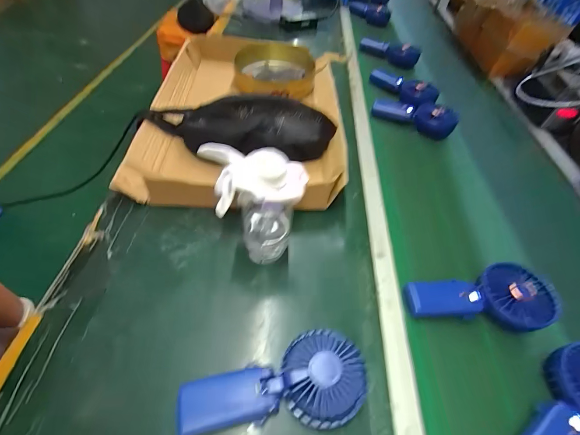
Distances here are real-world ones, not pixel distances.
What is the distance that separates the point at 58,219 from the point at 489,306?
1479 millimetres

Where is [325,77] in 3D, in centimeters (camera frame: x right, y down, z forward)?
(9.3, -37.2, 78.9)

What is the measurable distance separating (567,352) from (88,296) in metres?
0.566

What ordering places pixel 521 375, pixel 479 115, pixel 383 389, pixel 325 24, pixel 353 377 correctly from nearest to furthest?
pixel 353 377 < pixel 383 389 < pixel 521 375 < pixel 479 115 < pixel 325 24

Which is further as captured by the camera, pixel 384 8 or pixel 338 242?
pixel 384 8

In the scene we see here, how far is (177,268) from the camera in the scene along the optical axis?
395 millimetres

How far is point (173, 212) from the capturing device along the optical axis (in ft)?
1.463

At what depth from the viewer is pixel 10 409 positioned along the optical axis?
0.287 m

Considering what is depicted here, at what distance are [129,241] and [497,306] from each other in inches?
19.20

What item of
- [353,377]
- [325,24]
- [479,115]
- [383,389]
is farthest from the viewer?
[325,24]

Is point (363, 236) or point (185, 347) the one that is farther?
point (363, 236)

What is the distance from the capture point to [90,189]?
1.207 metres

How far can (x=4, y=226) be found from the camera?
1.171 metres

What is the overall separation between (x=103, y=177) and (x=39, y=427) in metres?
1.119

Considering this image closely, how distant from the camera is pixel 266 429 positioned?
290 mm

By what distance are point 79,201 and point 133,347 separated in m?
1.154

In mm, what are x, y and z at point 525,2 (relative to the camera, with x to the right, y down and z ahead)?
(753, -687, 948)

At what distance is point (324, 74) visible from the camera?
0.779m

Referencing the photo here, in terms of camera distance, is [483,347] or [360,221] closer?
[483,347]

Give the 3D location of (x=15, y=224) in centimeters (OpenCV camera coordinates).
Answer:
(-109.1, 2.9, 118.2)

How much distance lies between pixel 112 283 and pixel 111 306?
0.031 m

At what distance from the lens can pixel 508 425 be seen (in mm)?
333

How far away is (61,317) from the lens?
344 millimetres
